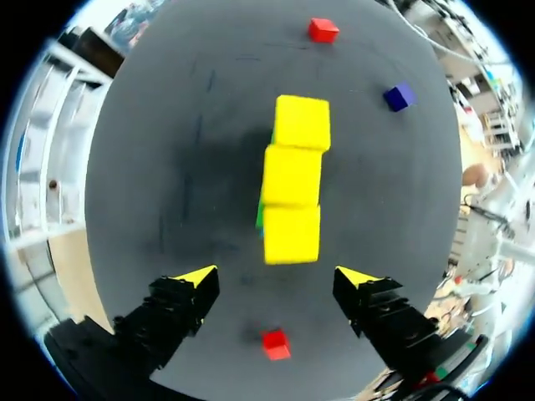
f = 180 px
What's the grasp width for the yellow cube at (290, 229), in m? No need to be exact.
Roughly 0.03 m.
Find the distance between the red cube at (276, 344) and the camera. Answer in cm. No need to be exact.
Roughly 17 cm.
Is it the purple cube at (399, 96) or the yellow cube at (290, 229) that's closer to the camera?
The yellow cube.
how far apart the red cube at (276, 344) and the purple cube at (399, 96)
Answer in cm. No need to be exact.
Roughly 36 cm.
